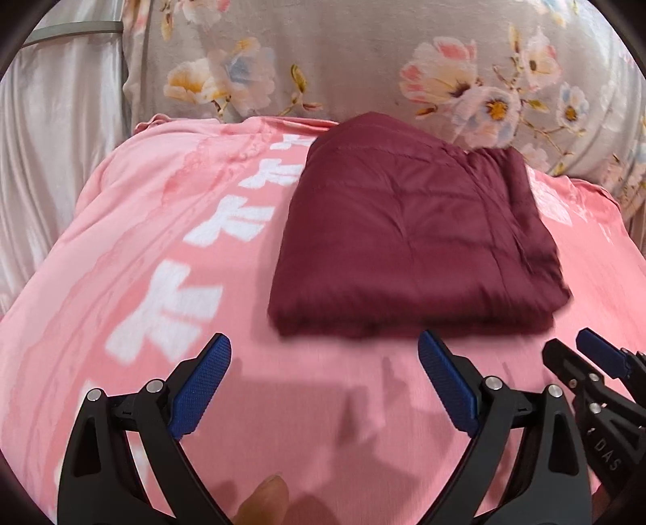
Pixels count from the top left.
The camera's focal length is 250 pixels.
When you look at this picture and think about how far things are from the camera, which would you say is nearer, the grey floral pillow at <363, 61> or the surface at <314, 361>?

surface at <314, 361>

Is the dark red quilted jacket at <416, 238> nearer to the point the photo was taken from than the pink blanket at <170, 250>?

yes

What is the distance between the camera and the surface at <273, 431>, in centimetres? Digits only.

11.6

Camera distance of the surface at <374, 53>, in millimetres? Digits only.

361

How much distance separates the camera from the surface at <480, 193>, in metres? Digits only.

0.184

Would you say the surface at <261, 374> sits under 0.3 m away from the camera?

yes

